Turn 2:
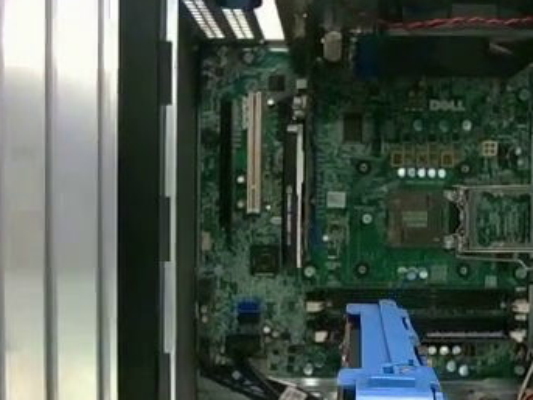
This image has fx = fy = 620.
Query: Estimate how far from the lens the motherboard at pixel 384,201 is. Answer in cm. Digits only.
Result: 44.5
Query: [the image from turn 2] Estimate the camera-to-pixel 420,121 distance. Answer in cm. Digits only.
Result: 43.7
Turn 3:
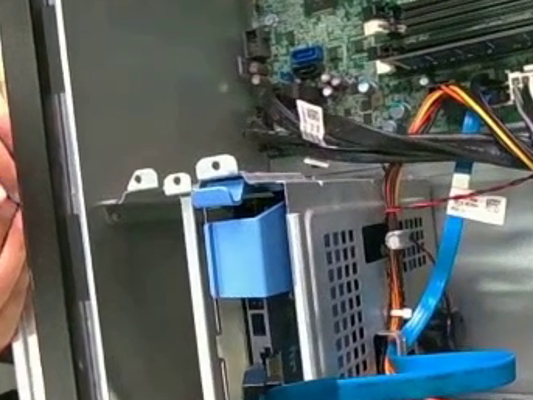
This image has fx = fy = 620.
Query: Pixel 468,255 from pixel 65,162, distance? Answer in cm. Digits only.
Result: 20.4
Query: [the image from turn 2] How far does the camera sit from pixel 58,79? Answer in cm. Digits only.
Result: 49.5
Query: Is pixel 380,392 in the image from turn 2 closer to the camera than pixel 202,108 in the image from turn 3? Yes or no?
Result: Yes.
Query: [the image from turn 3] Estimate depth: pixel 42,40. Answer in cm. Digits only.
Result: 23.9
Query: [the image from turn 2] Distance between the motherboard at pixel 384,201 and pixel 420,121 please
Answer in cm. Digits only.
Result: 6.3
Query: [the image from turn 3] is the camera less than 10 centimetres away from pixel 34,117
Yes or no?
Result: No.
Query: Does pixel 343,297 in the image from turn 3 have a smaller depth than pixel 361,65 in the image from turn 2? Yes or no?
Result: Yes.
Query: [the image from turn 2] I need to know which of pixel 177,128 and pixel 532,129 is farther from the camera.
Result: pixel 532,129
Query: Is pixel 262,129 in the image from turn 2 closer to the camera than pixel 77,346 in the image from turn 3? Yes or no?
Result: No.
